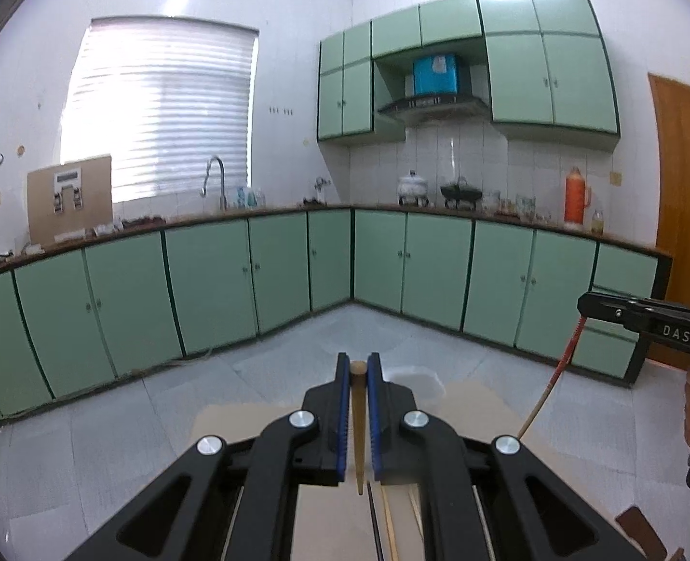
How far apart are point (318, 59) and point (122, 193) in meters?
2.071

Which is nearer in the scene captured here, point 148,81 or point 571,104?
point 571,104

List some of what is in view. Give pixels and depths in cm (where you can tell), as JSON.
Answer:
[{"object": "cardboard-covered worktop", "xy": [244, 423], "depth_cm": 44.3}, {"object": "plain wooden chopstick", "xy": [358, 428]}]

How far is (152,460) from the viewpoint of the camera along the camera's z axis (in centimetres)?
78.5

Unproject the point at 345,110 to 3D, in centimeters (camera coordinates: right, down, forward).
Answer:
(-0.5, -140.0, 215.4)

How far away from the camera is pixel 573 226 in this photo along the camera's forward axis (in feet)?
3.947

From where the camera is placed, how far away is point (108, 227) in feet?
3.667

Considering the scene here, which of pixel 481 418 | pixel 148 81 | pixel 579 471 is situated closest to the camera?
pixel 481 418

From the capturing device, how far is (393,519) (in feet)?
0.895

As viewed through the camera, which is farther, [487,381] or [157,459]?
[487,381]

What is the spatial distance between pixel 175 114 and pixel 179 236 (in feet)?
3.315

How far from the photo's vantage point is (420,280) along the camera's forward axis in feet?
6.280

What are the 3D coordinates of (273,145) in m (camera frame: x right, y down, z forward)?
(-0.588, -1.094, 2.181)

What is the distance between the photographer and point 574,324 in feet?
4.049

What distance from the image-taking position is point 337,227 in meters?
2.128

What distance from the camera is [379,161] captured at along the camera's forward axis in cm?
258.7

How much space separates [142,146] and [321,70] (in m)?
1.713

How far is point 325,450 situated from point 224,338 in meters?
1.716
